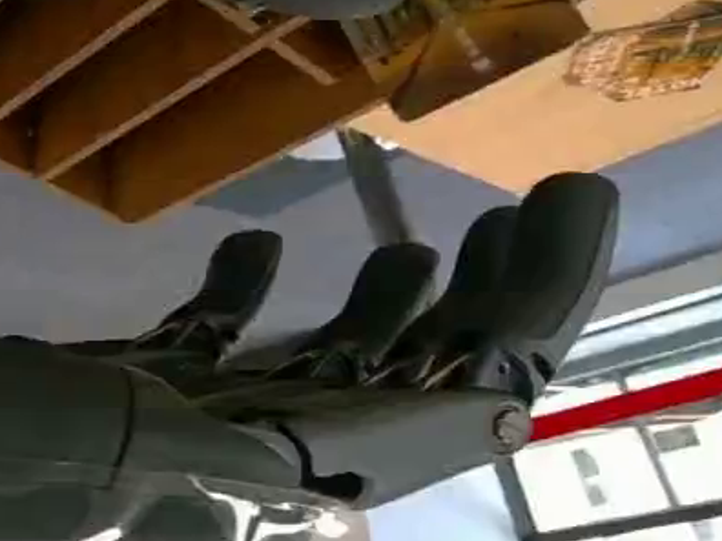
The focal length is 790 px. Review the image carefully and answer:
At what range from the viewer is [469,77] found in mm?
230

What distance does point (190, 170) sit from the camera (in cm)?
27.6

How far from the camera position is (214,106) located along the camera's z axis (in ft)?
0.901

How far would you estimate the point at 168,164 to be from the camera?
280 mm

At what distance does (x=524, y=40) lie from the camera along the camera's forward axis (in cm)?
22.3

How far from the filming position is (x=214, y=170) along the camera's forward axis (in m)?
0.271

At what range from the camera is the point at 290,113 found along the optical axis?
0.259m

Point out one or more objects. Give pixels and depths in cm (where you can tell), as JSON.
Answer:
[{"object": "printed cards", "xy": [471, 4], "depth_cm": 22.7}, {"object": "box", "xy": [141, 88]}]
